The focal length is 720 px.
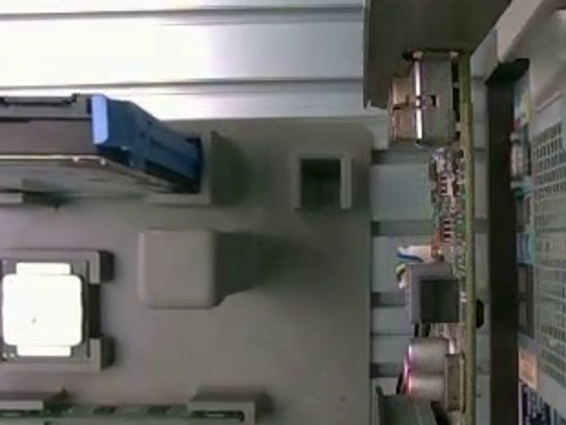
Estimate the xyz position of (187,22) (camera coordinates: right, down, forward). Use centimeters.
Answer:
(-5.1, -10.3, 41.5)

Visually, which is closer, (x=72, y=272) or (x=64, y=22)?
(x=72, y=272)

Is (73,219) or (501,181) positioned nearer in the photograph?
(501,181)

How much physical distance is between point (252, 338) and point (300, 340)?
0.085ft

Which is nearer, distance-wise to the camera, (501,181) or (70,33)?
(501,181)

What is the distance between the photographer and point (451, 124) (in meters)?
0.124

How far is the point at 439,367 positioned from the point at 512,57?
23.1 centimetres

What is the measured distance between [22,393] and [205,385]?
96 millimetres

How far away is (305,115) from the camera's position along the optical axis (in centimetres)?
40.3

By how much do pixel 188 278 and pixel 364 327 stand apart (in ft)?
0.508

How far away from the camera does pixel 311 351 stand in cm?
39.2

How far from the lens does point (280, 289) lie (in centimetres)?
39.5

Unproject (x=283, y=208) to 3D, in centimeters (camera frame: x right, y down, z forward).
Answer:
(0.1, -0.2, 39.7)

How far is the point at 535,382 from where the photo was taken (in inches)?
12.84

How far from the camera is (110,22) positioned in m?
0.421

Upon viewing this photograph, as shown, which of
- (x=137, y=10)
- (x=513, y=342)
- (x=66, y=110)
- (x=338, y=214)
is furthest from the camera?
(x=137, y=10)

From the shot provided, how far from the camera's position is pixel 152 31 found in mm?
417

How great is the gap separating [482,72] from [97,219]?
0.222 metres

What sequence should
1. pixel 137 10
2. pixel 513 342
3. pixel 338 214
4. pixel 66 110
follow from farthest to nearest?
pixel 137 10 > pixel 338 214 > pixel 513 342 > pixel 66 110

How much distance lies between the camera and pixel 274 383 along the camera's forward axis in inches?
15.48

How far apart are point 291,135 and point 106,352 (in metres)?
0.154

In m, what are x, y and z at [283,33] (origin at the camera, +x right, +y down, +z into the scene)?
(0.002, -0.097, 0.407)

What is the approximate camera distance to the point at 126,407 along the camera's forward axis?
0.394 meters
